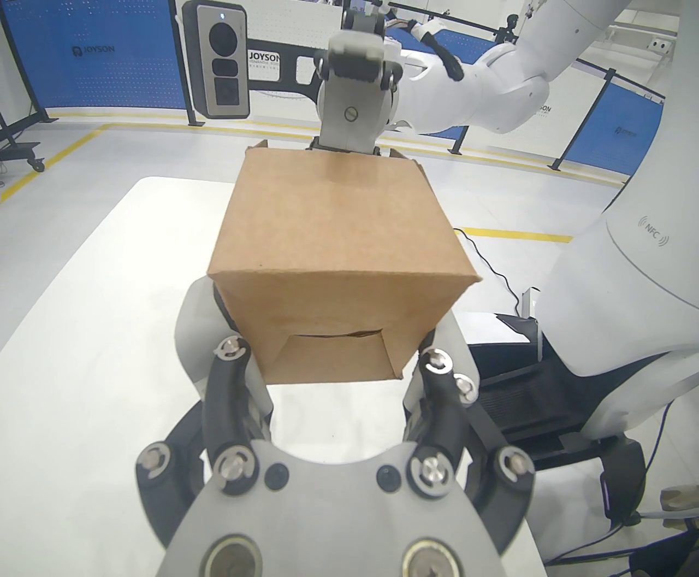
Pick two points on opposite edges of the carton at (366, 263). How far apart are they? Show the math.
Actual size ~ 7.5 cm
Edges: (208, 267), (468, 261)
Size in the image = sqrt((468 - 208)**2 + (267 - 261)**2) = 260 px
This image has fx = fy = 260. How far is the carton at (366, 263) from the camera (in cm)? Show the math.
Distance from the camera = focal length * actual size / size in the image = 260 * 7.5 / 260 = 7.5 cm
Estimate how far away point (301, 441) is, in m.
0.273
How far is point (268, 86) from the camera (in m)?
0.202
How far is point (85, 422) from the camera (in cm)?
24.9
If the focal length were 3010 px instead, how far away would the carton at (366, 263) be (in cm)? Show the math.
Distance from the camera = focal length * actual size / size in the image = 3010 * 7.5 / 260 = 86.8 cm
